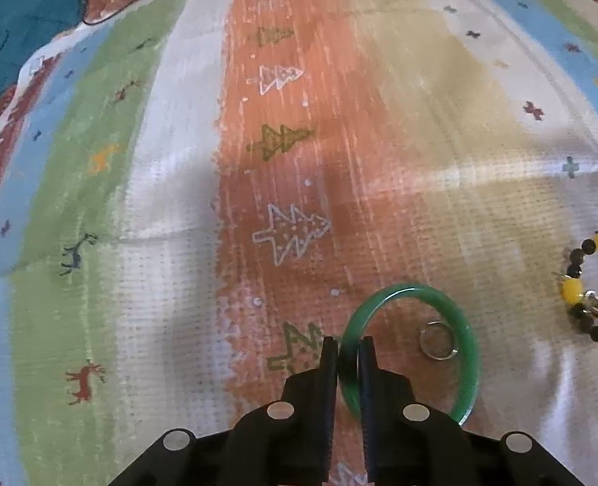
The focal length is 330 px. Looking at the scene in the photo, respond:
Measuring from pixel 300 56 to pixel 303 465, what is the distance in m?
0.272

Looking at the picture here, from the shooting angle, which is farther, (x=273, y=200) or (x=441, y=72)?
(x=441, y=72)

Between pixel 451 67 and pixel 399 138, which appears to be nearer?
pixel 399 138

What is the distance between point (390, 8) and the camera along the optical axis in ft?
0.898

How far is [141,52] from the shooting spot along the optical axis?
0.288 m

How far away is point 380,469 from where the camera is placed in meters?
0.057

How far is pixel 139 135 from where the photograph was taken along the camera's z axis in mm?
226

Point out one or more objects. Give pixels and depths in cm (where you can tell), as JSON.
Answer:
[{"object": "teal garment", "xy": [4, 35]}, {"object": "green bangle", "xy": [465, 343]}, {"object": "striped cloth", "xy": [286, 126], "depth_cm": 21.1}, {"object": "small metal ring", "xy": [438, 347]}]

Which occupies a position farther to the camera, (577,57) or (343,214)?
(577,57)

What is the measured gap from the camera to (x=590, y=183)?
0.163m

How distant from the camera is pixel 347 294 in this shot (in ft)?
0.529

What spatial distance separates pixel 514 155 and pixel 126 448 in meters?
0.290

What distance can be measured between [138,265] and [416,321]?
0.156 meters

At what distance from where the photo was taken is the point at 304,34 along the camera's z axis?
0.259 m

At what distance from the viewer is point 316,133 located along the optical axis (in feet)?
0.673

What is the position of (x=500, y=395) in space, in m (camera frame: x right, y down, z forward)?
(0.097, 0.075, 0.129)

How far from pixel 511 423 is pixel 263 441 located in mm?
134

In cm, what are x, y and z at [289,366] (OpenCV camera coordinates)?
(-0.6, 5.7, 14.8)
